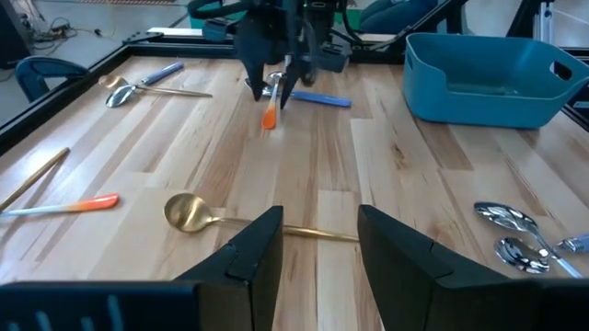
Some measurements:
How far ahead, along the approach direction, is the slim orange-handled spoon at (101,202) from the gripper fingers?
160mm

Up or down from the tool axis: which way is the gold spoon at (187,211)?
Down

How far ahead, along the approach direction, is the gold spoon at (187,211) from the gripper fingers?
138mm

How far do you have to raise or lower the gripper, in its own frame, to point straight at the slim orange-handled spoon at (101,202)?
Down by 74mm

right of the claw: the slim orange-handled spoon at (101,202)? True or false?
False

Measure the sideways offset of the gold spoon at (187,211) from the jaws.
Left by 107mm

